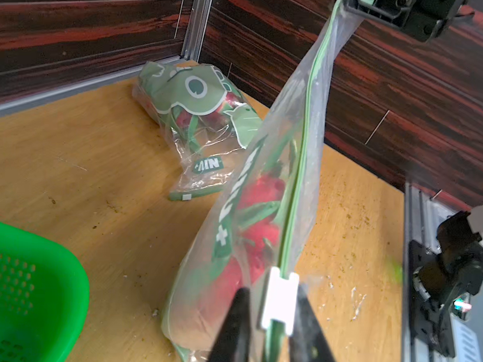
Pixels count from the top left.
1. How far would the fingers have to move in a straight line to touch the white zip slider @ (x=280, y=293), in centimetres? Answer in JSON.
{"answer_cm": 1.1}
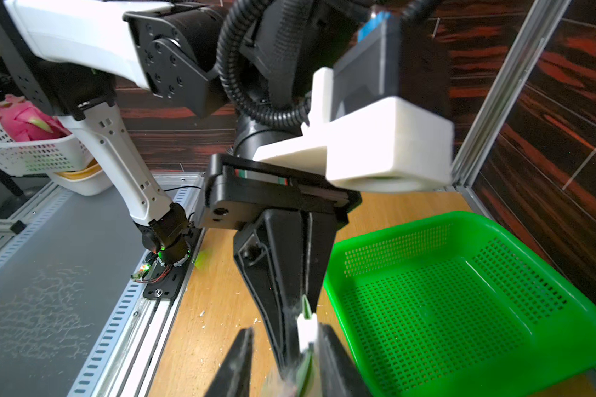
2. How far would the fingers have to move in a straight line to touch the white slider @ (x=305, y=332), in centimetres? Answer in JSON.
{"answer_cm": 2.5}
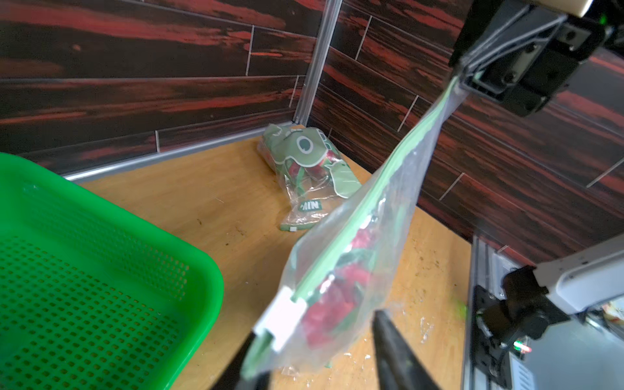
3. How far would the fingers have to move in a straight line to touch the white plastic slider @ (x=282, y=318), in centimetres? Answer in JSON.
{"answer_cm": 3.3}
